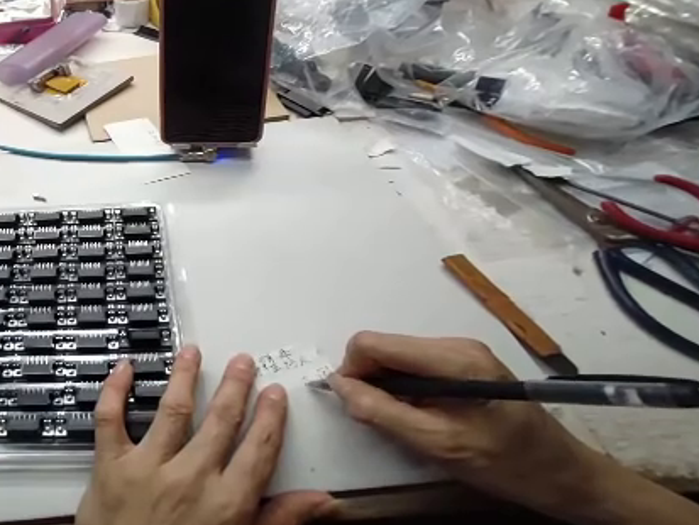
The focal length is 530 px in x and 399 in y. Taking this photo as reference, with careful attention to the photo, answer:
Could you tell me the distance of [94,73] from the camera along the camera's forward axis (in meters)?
0.451

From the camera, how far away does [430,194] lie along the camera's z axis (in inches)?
18.07

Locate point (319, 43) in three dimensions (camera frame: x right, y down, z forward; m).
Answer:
(-0.012, -0.243, 0.453)

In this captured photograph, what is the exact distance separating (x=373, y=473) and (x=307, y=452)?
3.0 cm

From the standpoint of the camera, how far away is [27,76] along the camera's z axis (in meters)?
0.423

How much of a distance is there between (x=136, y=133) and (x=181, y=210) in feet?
0.378

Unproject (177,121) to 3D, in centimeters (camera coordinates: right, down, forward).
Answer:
(-11.7, -14.2, 39.2)

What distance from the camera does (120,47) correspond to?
492 millimetres

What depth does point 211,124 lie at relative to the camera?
401mm

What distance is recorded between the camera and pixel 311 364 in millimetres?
347

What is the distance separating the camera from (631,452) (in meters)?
0.383

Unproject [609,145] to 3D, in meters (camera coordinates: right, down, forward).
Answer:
(0.184, -0.126, 0.526)

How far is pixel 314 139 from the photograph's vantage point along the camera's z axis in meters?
0.474

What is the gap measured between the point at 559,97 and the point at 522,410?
31.7 cm

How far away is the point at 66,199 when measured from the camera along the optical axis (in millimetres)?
369
